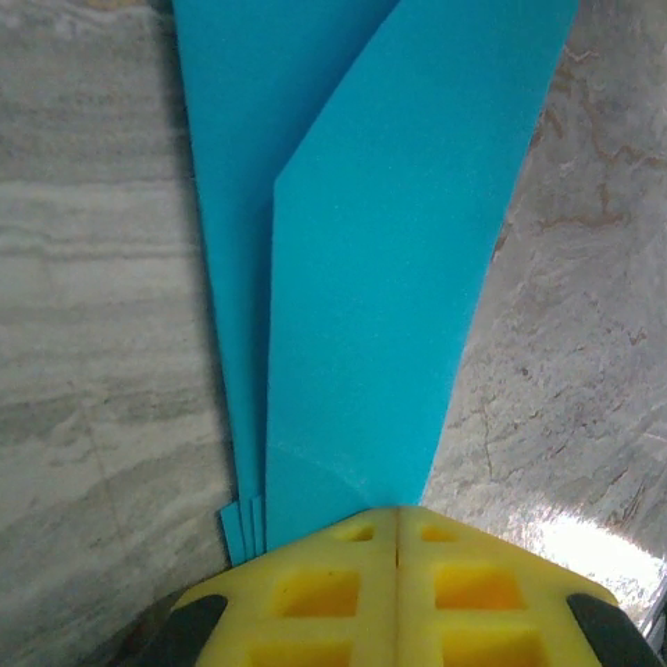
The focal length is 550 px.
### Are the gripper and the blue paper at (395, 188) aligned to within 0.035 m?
no

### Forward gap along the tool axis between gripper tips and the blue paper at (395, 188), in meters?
Estimated 0.011 m.

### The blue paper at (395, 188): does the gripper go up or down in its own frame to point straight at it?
Go up.

